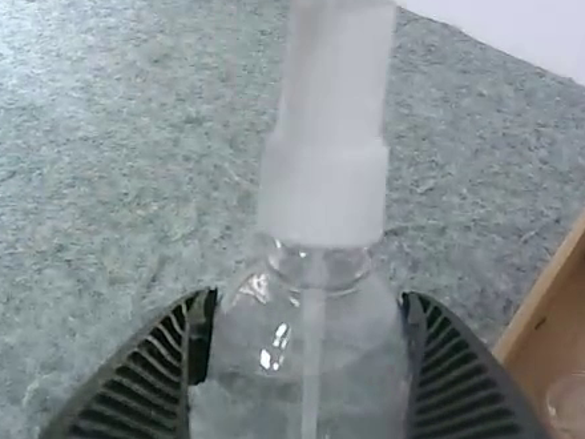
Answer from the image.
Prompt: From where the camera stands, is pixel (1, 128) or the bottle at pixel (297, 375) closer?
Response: bottle at pixel (297, 375)

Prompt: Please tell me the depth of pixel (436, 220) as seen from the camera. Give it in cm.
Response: 30.2

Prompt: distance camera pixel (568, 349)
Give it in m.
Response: 0.253

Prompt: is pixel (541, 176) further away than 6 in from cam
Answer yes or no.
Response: Yes.

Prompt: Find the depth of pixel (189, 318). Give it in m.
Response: 0.118

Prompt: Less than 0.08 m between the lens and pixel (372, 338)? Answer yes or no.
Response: No.

